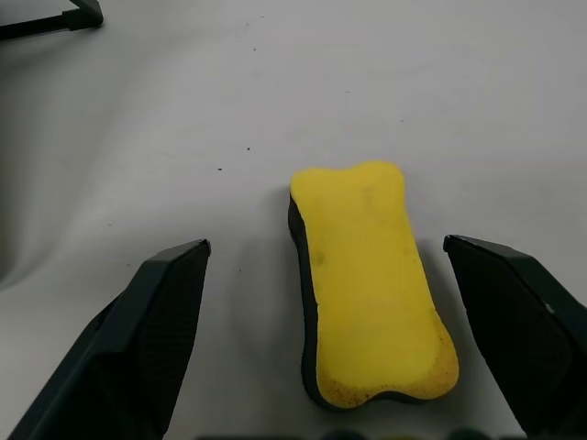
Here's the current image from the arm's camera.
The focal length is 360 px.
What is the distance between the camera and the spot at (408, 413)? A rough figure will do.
about 95 mm
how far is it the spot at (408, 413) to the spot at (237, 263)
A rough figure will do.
about 64 mm
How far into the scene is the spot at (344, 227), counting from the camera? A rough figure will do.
about 101 mm
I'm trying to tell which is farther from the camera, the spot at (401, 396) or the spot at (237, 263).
the spot at (237, 263)
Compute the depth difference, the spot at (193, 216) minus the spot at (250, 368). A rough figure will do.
about 29 mm
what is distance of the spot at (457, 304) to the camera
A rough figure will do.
about 108 mm
